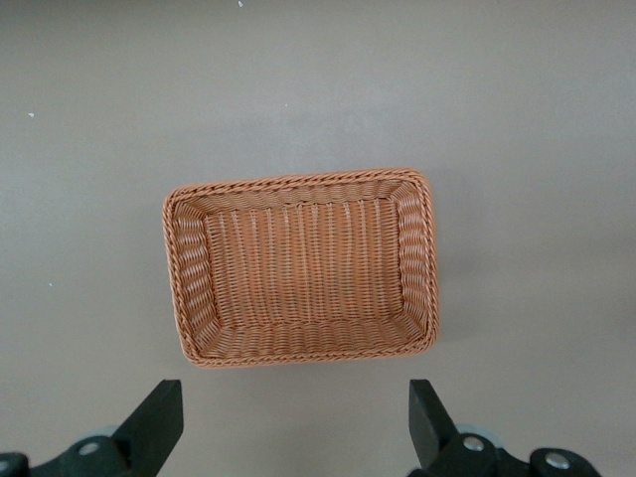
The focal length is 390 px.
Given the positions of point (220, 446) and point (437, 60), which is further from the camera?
point (220, 446)

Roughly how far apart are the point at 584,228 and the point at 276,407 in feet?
1.71

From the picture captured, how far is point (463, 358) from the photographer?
1.863 ft

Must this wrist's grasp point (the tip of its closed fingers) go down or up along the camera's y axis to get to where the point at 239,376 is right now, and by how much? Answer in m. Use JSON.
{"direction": "down", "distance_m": 0.138}

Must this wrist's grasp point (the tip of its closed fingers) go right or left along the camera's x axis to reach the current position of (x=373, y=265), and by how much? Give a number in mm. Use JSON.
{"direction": "right", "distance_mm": 84}

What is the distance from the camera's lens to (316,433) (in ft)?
1.92

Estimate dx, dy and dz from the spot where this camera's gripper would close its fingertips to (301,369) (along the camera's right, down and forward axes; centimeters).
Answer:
(-1.9, 12.6, 40.9)

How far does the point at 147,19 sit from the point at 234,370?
0.51 metres

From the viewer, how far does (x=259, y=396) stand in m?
0.58

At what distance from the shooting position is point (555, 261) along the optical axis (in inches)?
21.60

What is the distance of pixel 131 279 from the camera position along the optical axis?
56.3 centimetres

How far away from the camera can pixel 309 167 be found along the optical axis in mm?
539

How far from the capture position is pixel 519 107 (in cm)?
52.4

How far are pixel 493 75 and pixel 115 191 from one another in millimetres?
551

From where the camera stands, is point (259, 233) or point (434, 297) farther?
point (259, 233)

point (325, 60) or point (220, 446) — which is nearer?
point (325, 60)

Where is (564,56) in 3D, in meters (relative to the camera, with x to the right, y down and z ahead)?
(0.329, -0.252, 0.515)

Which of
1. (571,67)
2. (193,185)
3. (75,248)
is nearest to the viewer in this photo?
(193,185)

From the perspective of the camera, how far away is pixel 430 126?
20.84 inches

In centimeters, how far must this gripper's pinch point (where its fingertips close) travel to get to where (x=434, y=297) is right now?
36.7

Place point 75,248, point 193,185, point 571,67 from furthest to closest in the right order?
1. point 75,248
2. point 571,67
3. point 193,185

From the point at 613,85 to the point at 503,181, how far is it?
0.627 feet

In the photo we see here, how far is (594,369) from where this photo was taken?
56.6 centimetres

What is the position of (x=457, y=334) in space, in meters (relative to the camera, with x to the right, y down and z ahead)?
(0.200, 0.134, 0.564)

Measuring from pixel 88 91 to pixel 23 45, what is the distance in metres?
0.10

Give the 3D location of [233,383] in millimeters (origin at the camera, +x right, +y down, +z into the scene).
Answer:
(-133, 211, 578)

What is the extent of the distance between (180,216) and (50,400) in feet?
1.23
